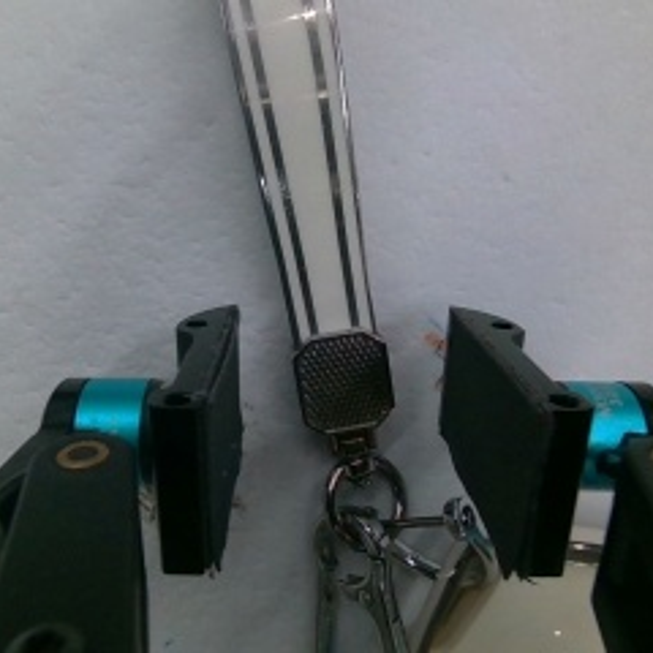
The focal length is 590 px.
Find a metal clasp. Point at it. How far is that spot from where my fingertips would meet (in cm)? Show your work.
Where the fingertips would meet: at (336, 365), depth ≈ 11.4 cm
Metal clasp: at (341, 382), depth ≈ 10.3 cm
Forward = object depth − fingertip depth = 10.3 − 11.4 = -1.1 cm
Right of the fingertips ≈ 0.0 cm
Down from the fingertips ≈ 0.2 cm
Straight-line distance = √(forward² + right² + down²) = √((-1.1)² + 0.0² + 0.2²) = 1.1 cm
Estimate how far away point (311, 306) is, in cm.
10.2
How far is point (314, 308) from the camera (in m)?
0.102
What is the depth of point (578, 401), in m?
0.068
